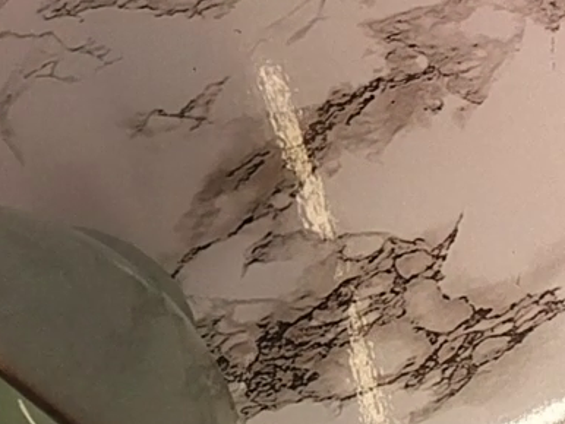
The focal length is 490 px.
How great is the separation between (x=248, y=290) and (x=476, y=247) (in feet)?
0.255

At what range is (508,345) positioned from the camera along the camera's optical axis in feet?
0.528

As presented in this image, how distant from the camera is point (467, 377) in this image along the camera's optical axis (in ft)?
0.528

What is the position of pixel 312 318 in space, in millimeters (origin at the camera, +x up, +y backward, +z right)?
(-34, -159, 10)

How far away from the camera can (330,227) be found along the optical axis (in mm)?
158

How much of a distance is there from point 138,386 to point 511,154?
0.143 meters

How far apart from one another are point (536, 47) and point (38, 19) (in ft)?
0.590

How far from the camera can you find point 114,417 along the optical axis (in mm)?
55

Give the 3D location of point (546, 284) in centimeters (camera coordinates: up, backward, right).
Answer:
(-2.6, -16.0, 9.5)

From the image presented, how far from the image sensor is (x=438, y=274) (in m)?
0.159

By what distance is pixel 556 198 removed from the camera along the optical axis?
0.523 ft

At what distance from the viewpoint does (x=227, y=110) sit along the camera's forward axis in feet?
0.510

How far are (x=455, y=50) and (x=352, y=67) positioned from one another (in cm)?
3.8

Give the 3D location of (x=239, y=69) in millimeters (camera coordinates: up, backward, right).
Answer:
(46, -155, -14)

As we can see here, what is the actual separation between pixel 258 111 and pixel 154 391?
4.18 inches

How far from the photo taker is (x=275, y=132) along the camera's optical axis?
156 millimetres

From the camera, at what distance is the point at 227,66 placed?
0.508ft

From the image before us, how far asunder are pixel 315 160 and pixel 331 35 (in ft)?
0.137
